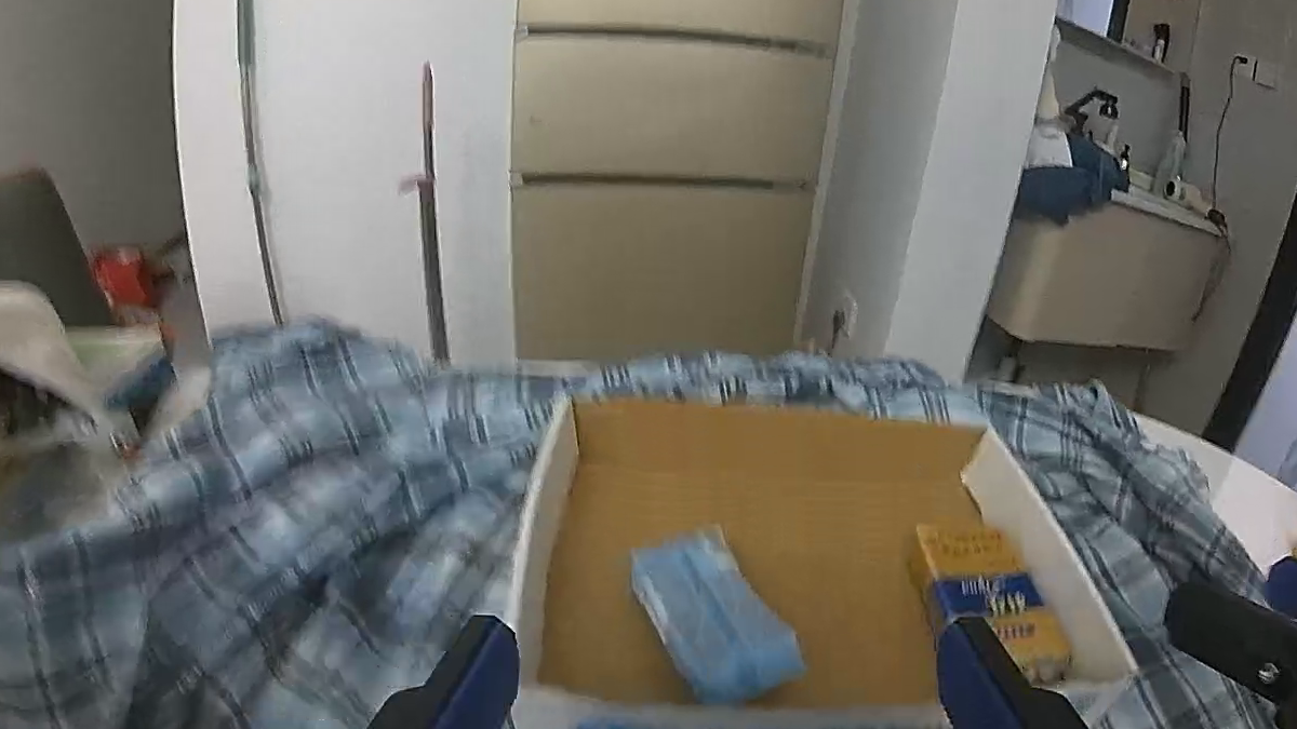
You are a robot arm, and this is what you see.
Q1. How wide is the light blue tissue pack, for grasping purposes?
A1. Approximately 40 mm

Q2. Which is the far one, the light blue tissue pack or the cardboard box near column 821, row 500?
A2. The cardboard box

